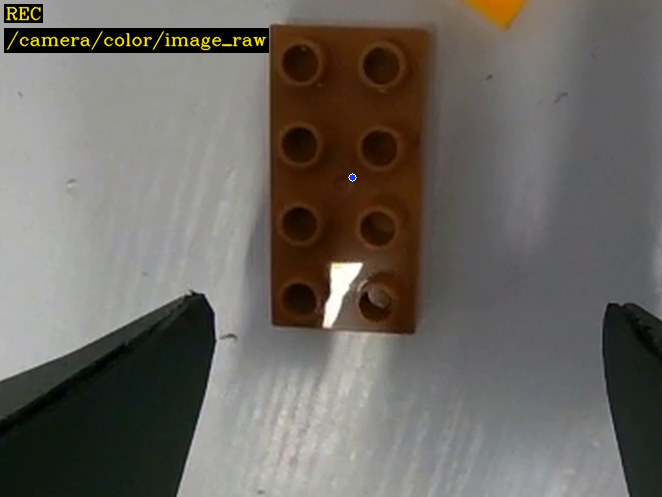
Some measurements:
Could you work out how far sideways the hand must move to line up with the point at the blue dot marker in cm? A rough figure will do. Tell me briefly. Just about 1 cm to the left.
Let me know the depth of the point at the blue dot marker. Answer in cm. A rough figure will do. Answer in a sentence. It's about 16 cm away.
